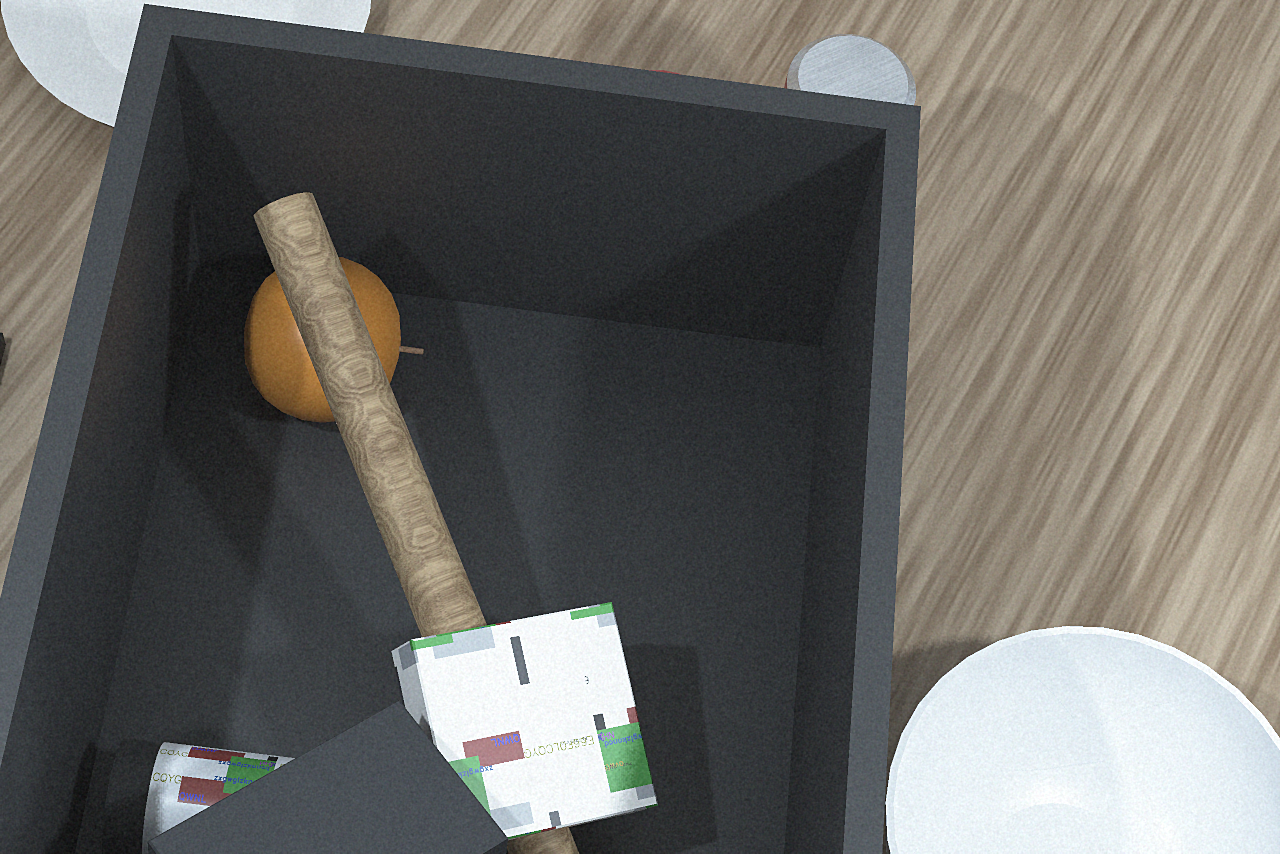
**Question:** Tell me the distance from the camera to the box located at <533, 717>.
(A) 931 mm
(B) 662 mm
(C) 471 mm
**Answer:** (A)

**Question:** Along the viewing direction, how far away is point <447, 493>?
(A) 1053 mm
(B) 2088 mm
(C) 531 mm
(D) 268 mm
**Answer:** (A)

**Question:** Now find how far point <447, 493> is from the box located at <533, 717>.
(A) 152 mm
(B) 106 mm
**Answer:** (A)

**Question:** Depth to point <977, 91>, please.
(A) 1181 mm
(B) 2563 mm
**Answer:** (A)

